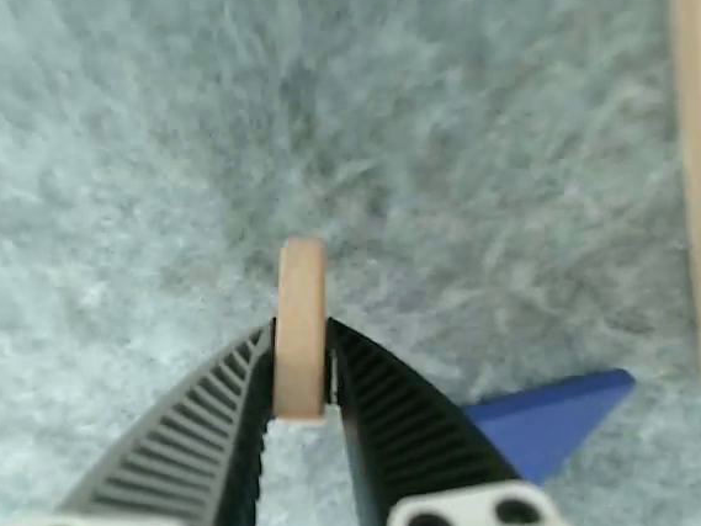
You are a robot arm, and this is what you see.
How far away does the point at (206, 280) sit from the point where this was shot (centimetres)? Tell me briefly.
Looking through the camera, the point at (206, 280) is about 14.1 cm away.
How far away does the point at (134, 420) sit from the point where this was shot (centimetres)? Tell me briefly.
Looking through the camera, the point at (134, 420) is about 16.3 cm away.
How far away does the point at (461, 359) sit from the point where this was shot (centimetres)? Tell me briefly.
Looking through the camera, the point at (461, 359) is about 15.2 cm away.
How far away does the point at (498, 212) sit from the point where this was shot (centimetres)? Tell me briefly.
Looking through the camera, the point at (498, 212) is about 13.2 cm away.
